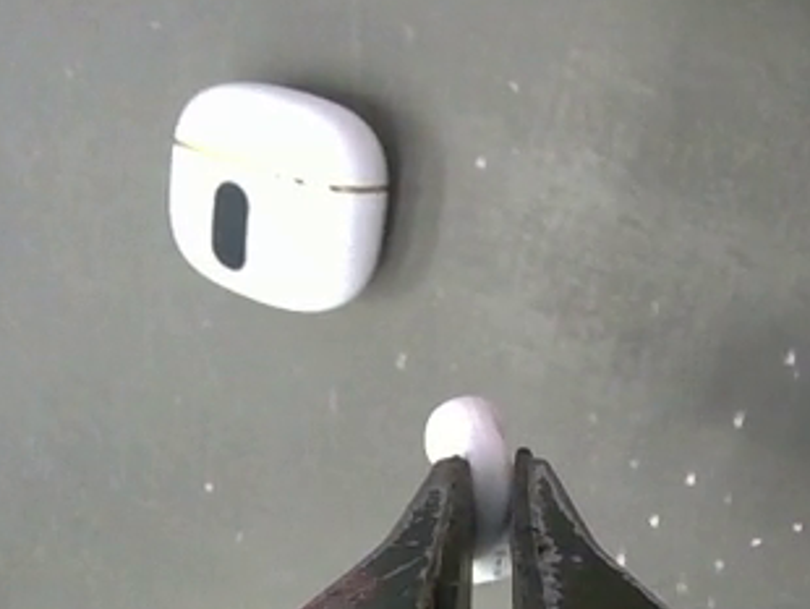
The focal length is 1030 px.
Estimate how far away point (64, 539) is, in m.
0.312
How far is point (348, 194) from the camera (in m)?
0.203
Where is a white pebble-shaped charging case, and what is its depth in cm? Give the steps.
Pixel: (275, 171)
Endpoints: (262, 301), (292, 88)
Size in pixels = √((292 - 262)² + (301 - 88)²) = 215 px
True size ≈ 4.4 cm
Distance = focal length × true size / size in pixels = 1030 × 4.4 / 215 = 21.1 cm
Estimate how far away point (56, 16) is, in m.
0.275
